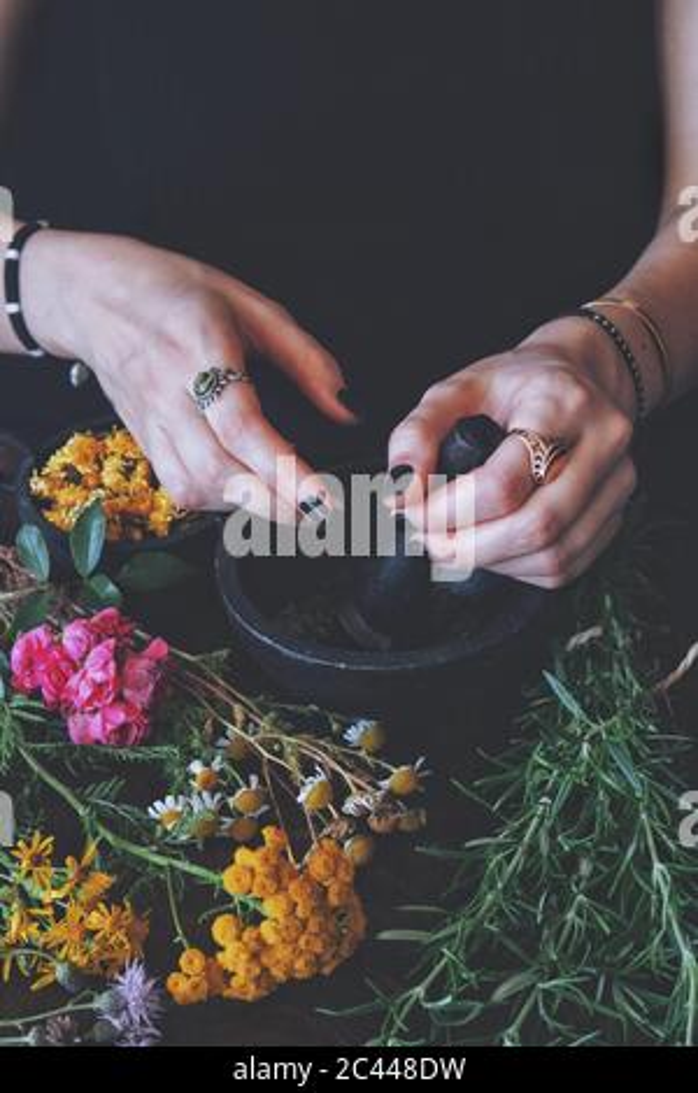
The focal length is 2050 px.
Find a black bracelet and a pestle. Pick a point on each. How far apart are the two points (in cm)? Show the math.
Black bracelet: pixel (622, 349), depth ≈ 105.8 cm
Pestle: pixel (410, 573), depth ≈ 97.7 cm
Offset in the image plane ≈ 16.0 cm
Depth offset = 105.8 − 97.7 = 8.1 cm
Total distance = √(offset in the image plane² + depth offset²) = √(16.0² + 8.1²) = 17.9 cm
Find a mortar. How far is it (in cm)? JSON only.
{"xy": [382, 677], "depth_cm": 93.5}
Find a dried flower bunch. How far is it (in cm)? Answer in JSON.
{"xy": [275, 924], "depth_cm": 88.1}
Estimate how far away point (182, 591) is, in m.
1.021
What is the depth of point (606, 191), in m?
1.233
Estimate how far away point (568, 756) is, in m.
0.946
